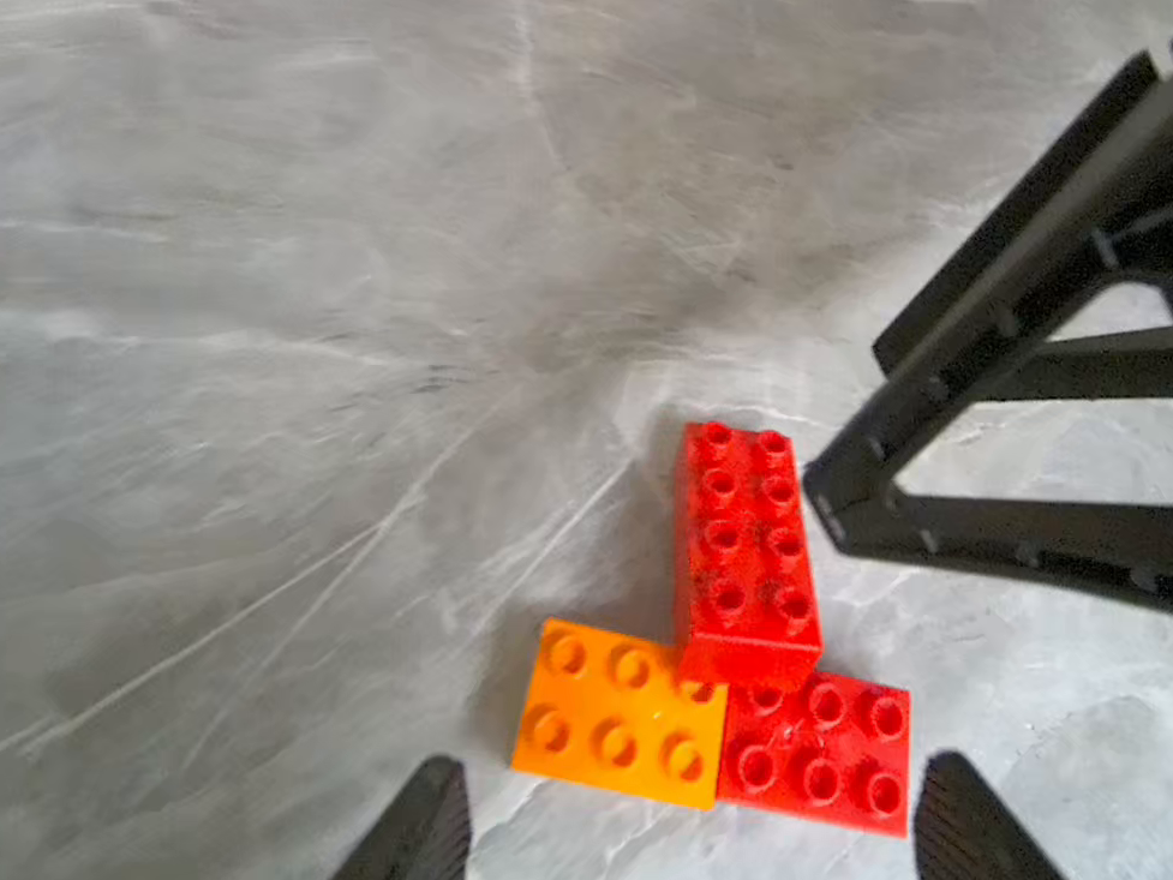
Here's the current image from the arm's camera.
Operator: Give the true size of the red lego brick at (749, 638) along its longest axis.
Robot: About 0.063 metres
